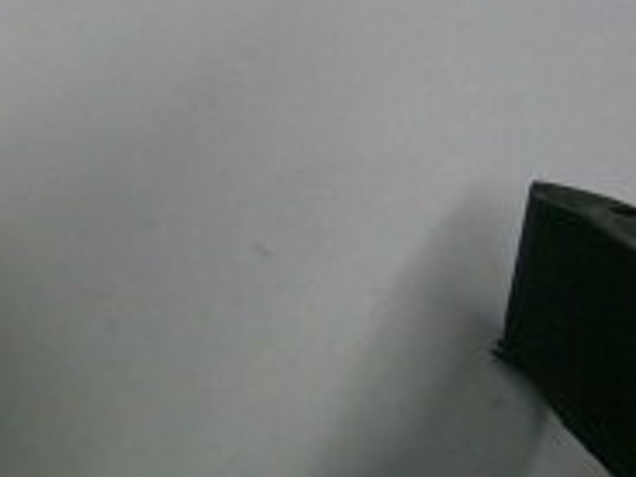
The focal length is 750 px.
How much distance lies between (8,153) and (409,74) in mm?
69

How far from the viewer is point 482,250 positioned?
0.12m

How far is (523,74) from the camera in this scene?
137mm

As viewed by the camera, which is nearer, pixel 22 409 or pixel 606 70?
pixel 22 409

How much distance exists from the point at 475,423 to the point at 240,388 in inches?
1.29

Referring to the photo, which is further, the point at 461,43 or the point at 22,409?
the point at 461,43

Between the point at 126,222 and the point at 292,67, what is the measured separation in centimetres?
4.0

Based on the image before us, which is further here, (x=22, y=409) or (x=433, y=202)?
(x=433, y=202)

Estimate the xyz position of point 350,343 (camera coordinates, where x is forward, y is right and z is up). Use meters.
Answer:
(0.114, 0.004, -0.015)

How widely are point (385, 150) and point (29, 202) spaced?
5.8 cm

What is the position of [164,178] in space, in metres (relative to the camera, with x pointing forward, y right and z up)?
(0.118, -0.025, 0.010)

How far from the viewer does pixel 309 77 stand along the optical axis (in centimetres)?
13.0

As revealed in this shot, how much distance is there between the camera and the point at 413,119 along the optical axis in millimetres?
130

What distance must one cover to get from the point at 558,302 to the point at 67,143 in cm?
7.4

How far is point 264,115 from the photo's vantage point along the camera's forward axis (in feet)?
0.41

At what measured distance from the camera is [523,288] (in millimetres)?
99

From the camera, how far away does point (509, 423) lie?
11.4 cm

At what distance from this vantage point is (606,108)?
0.450 feet

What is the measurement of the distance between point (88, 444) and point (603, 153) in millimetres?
93

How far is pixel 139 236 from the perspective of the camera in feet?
0.37

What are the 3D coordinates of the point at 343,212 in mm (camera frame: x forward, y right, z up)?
(121, 3, 4)
